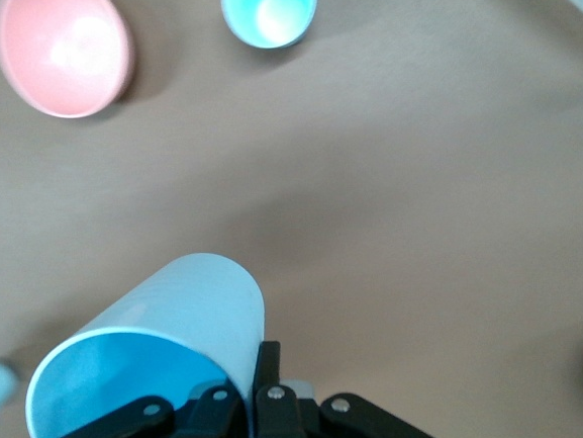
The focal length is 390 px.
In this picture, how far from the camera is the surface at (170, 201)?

Roughly 47.2 cm.

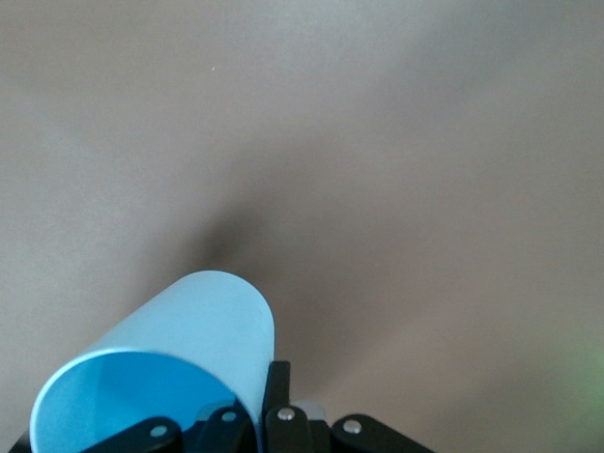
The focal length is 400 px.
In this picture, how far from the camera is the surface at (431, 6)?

Roughly 38.0 cm.

